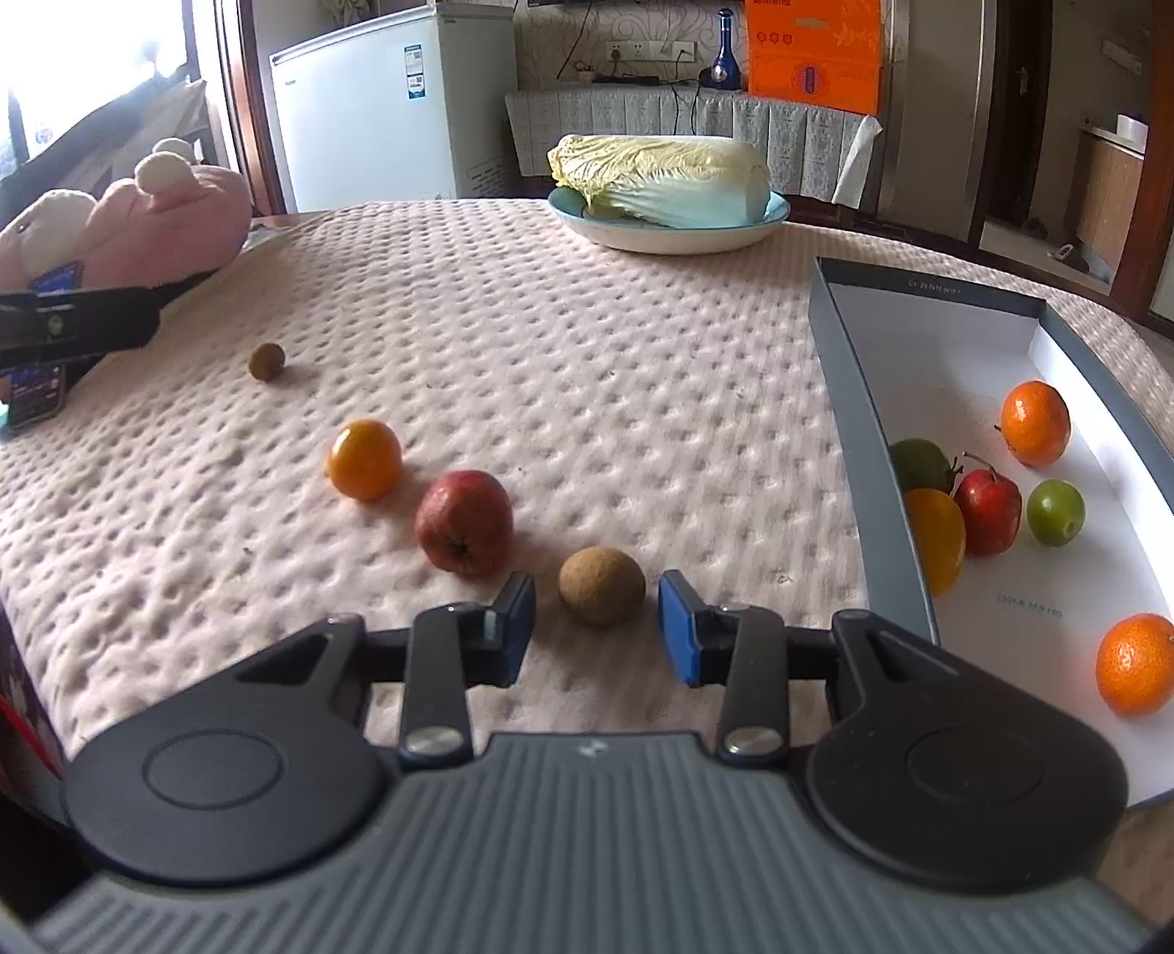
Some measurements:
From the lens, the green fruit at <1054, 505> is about 6.2 inches away.
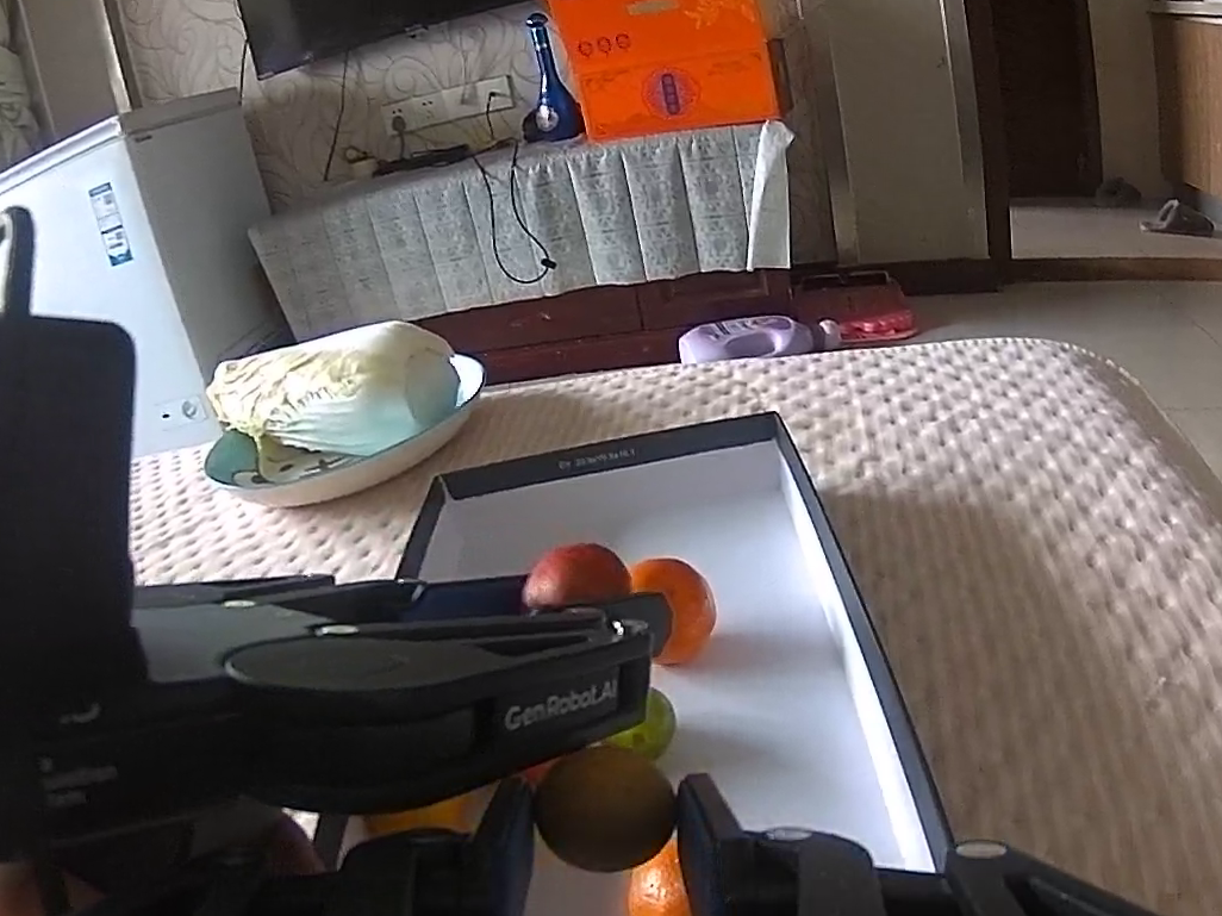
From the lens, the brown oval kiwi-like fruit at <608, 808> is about 5.0 inches away.
